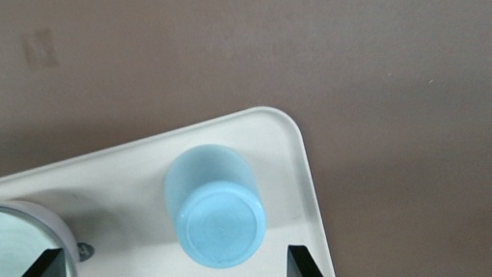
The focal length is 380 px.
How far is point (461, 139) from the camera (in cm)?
33.2
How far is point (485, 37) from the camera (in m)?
0.33
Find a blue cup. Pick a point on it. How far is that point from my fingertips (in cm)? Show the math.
Where the fingertips would meet: pixel (178, 253), depth ≈ 16.4 cm
Blue cup: pixel (216, 213), depth ≈ 23.3 cm
Forward = object depth - fingertip depth = 23.3 - 16.4 = 6.9 cm
Right of the fingertips ≈ 2.0 cm
Down from the fingertips ≈ 0.1 cm
Straight-line distance = sqrt(forward^2 + right^2 + down^2) = sqrt(6.9^2 + 2.0^2 + 0.1^2) = 7.2 cm
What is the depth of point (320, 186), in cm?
32.3
